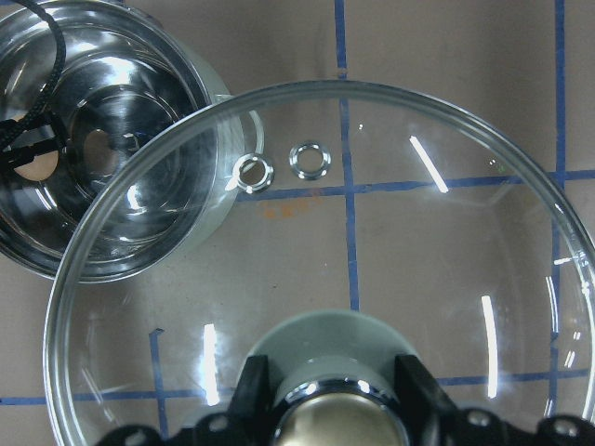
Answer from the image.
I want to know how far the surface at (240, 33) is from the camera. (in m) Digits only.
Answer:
0.472
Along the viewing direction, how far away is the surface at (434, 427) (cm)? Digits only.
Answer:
10.9
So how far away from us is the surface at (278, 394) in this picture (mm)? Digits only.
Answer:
136
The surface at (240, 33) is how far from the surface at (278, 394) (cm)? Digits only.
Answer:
43.0
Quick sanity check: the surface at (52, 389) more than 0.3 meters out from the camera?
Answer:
no
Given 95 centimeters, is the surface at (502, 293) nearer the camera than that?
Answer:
yes
